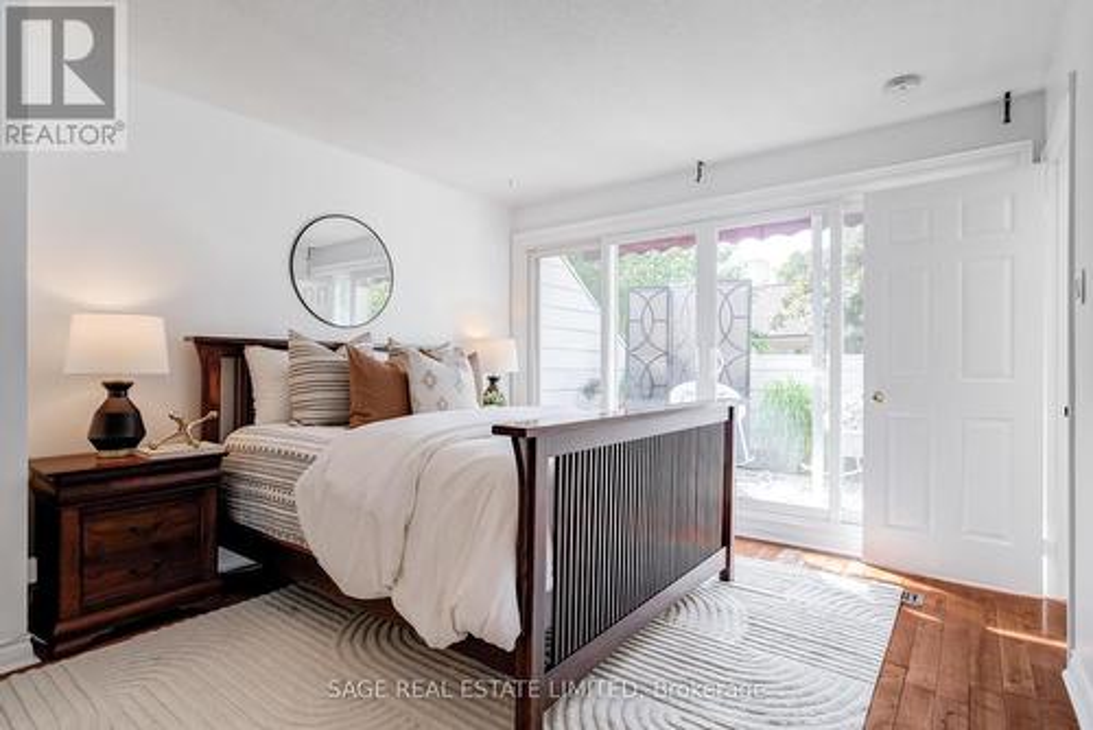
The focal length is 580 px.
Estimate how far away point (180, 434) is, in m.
2.650
